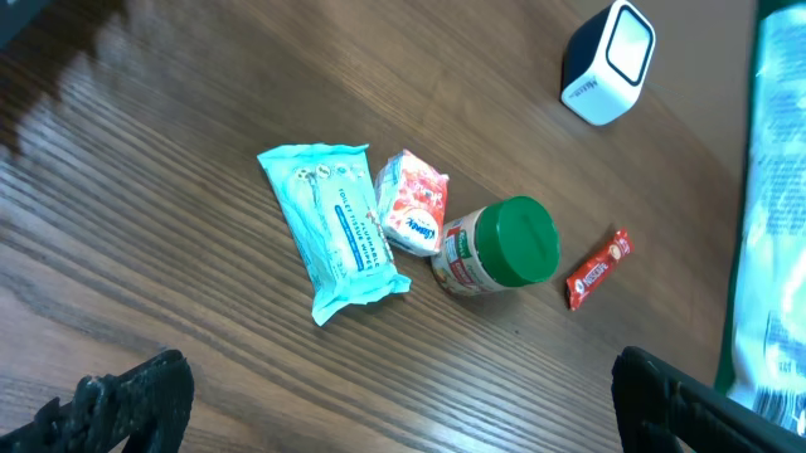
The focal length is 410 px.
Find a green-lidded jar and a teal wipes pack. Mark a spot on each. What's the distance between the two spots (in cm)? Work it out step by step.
Green-lidded jar: at (499, 243), depth ≈ 28.3 cm
Teal wipes pack: at (317, 174), depth ≈ 28.4 cm
Gap across the image ≈ 13.4 cm
Depth gap = 28.4 − 28.3 = 0.1 cm
Total distance = √(gap across the image² + depth gap²) = √(13.4² + 0.1²) = 13.4 cm
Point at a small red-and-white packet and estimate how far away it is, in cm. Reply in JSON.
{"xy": [597, 268], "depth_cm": 45.2}
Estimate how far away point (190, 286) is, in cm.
25.1
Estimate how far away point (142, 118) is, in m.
0.261
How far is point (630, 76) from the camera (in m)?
0.500
